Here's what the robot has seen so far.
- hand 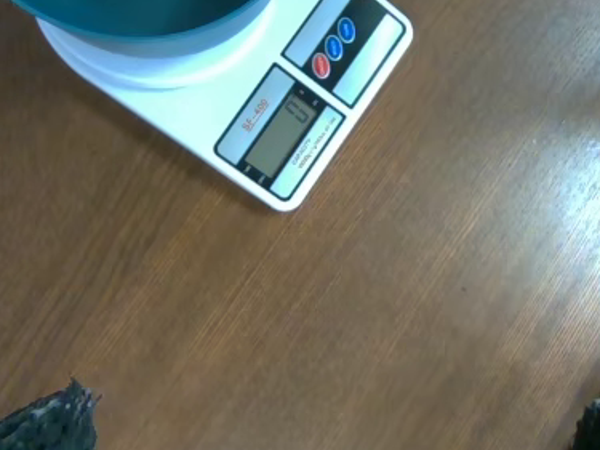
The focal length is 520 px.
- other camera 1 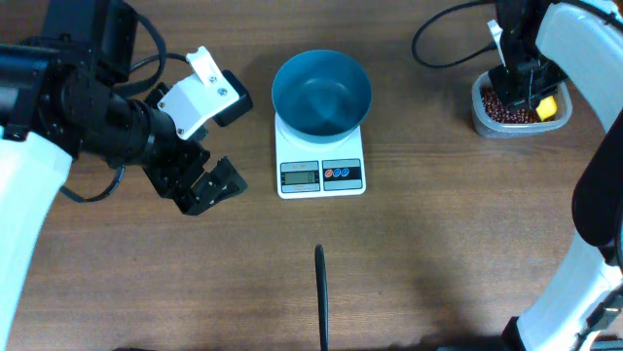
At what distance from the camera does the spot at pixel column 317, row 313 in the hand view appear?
0.337m
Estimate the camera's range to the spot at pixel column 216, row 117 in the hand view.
0.322m
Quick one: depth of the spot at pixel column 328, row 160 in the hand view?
0.331m
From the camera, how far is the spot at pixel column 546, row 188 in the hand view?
0.353m
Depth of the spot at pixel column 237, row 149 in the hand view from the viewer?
0.323m
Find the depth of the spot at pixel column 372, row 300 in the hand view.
0.340m
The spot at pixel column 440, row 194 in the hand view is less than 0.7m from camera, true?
yes
